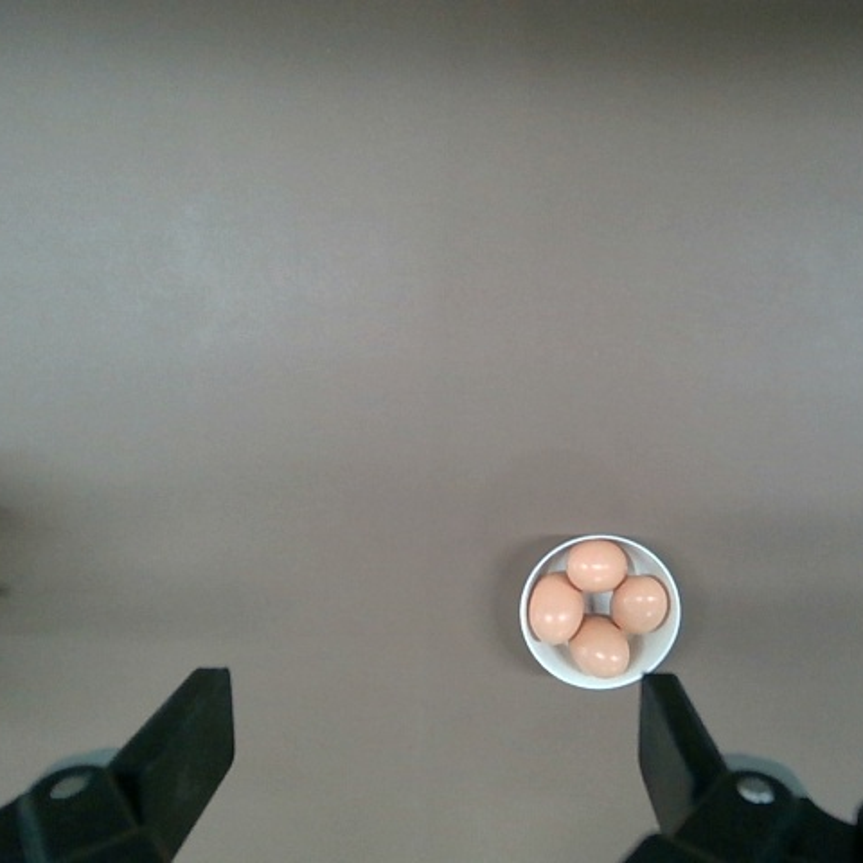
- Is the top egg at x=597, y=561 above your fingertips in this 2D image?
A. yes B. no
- A.
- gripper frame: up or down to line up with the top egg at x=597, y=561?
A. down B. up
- A.
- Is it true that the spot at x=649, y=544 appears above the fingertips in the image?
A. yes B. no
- A.
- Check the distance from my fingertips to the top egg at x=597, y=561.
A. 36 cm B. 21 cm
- A.
